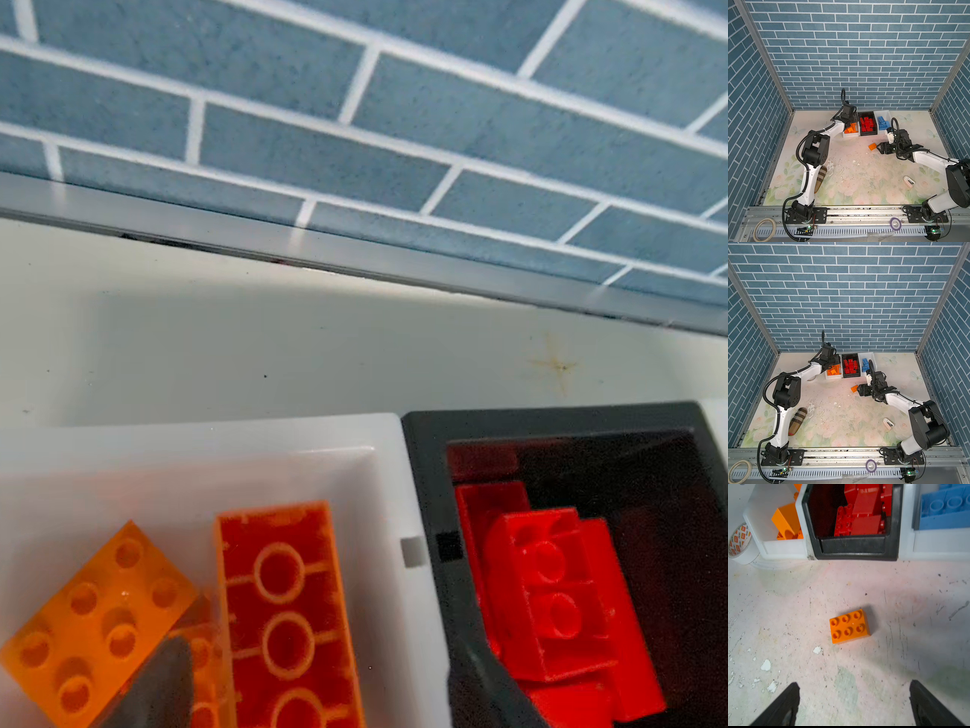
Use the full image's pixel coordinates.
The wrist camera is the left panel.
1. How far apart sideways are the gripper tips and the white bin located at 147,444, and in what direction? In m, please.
0.040 meters to the left.
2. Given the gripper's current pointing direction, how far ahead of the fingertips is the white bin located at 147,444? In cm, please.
The white bin located at 147,444: 3.5 centimeters.
